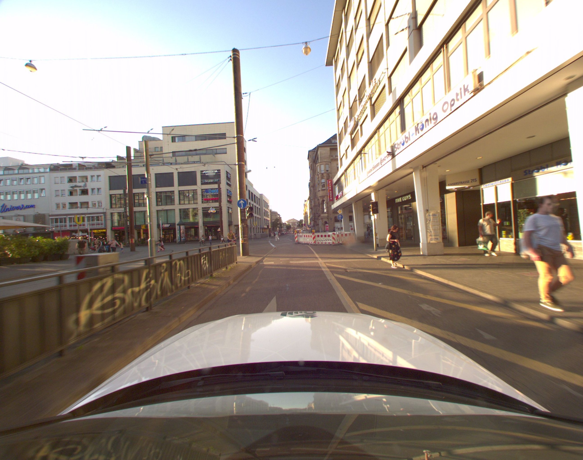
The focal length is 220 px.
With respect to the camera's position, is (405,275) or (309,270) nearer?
(405,275)

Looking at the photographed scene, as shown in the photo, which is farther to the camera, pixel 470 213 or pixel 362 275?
pixel 470 213

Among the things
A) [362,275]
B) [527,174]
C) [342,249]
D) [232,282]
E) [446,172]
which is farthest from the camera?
[342,249]

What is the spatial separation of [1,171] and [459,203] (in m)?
95.6

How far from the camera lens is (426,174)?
10007 mm

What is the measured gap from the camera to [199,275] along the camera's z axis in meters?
6.00

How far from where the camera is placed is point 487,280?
5.45 metres

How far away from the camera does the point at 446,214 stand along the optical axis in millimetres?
13618

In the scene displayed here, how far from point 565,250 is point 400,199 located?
17077 millimetres

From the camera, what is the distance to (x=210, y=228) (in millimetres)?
63923

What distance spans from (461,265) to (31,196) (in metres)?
83.1

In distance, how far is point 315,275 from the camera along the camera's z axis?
731cm

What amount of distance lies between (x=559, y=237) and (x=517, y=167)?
25.3ft

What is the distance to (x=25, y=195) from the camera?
173 ft

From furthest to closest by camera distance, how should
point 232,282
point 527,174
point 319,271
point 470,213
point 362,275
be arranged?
point 470,213 → point 527,174 → point 319,271 → point 362,275 → point 232,282

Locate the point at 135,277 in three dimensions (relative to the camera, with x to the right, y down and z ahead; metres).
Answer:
(-2.69, 0.82, 3.67)

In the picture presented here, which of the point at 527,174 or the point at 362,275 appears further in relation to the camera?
the point at 527,174

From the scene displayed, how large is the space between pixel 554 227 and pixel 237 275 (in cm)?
756

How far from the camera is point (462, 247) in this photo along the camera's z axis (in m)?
12.1

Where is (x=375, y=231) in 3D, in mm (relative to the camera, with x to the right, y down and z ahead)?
(5887, 198, 16018)

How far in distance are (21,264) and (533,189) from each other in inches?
1122

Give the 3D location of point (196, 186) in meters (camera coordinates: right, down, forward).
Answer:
(-23.30, -9.90, 51.37)

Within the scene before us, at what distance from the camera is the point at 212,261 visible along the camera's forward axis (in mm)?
6821
